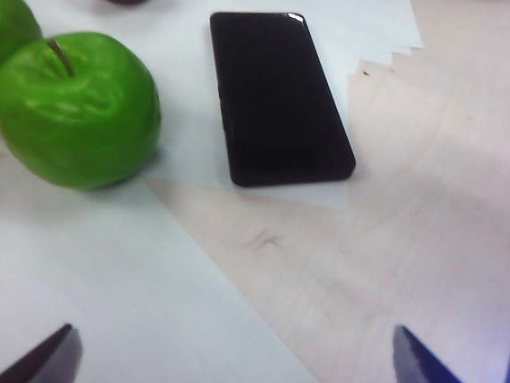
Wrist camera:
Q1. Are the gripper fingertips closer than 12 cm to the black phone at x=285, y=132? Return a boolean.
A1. False

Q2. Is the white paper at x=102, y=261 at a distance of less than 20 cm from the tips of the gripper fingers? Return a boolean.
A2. True

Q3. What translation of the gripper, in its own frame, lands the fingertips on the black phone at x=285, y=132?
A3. Right: 1.5 cm, down: 3.0 cm and forward: 17.9 cm

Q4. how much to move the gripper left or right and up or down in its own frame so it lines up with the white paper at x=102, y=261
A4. Left: 7.9 cm and down: 6.5 cm

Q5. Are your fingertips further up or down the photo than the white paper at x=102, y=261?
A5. Down

